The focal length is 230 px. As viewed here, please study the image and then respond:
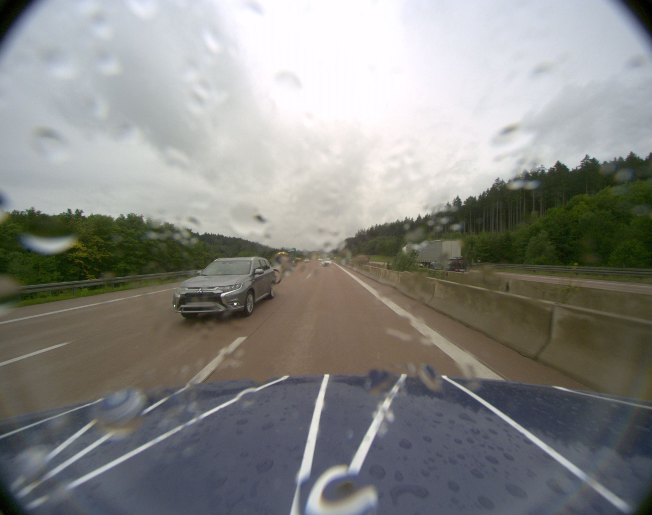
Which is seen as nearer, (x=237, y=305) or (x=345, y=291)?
(x=237, y=305)

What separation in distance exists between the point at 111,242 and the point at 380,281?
50709 millimetres

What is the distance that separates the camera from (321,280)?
53.7 ft

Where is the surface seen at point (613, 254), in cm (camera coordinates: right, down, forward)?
(3413, -66, 2726)

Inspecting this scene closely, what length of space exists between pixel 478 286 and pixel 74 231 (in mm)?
57803

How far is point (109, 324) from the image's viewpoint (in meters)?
6.46

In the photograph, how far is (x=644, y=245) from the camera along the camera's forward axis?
86.8 ft

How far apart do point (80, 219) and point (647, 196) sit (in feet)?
318

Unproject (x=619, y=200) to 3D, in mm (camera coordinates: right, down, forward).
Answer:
(48340, -9894, 37829)

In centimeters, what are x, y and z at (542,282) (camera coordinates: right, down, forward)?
(1410, 149, 1502)

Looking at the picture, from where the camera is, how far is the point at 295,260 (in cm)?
4606

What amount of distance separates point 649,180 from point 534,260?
22.5 m

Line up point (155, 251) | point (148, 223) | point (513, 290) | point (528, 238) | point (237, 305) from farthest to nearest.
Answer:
1. point (148, 223)
2. point (155, 251)
3. point (528, 238)
4. point (513, 290)
5. point (237, 305)

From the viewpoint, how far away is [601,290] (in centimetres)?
1145

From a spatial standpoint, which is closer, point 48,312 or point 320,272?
point 48,312

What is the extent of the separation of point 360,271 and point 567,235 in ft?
141

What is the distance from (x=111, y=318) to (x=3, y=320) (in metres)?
3.47

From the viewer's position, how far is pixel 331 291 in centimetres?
1106

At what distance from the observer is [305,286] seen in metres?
13.2

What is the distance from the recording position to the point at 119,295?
1234 centimetres

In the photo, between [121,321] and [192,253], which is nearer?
[121,321]

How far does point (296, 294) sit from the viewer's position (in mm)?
10660

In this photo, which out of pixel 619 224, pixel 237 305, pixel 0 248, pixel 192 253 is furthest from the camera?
pixel 192 253
